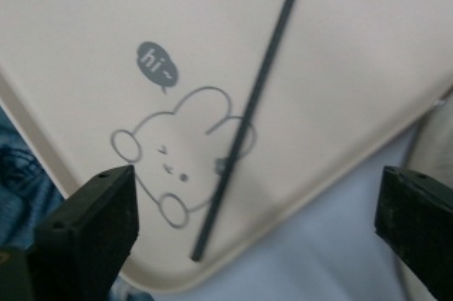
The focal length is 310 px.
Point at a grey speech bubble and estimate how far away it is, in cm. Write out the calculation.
Pixel: (159, 66)
Endpoints: (138, 47), (174, 83)
Apparent size = √((174 - 138)² + (83 - 47)²) = 51 px
Real size ≈ 3.2 cm
Distance = focal length × real size / apparent size = 310 × 3.2 / 51 = 19.5 cm
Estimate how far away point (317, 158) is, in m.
0.17
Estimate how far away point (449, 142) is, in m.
0.13
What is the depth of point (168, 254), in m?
0.17
